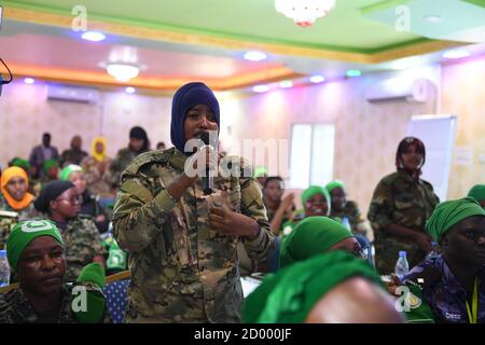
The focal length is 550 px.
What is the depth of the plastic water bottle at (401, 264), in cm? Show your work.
Opposite edges: (406, 252), (398, 277)
True span ≈ 18.1 cm
Span in the image = √((406 − 398)² + (277 − 252)²) = 26 px
Depth = focal length × true span / span in the image = 550 × 18.1 / 26 = 382.9 cm
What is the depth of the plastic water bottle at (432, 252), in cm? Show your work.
Opposite edges: (434, 241), (427, 258)
True span ≈ 12.6 cm
Span in the image = √((434 − 427)² + (258 − 241)²) = 18 px
Depth = focal length × true span / span in the image = 550 × 12.6 / 18 = 385.0 cm
